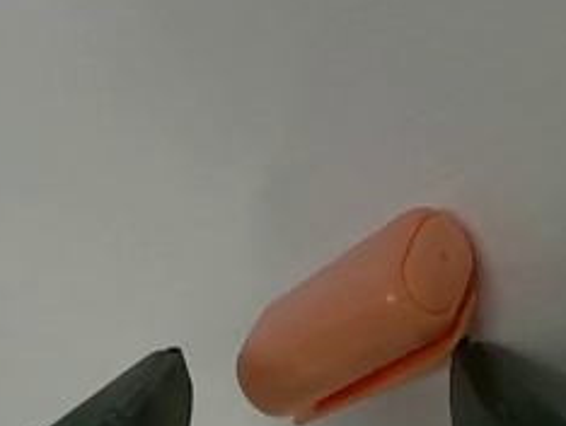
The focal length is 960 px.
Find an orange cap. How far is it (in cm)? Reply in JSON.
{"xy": [361, 315], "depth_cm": 14.0}
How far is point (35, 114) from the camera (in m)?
0.22
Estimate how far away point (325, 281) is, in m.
0.15
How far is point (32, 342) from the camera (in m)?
0.24
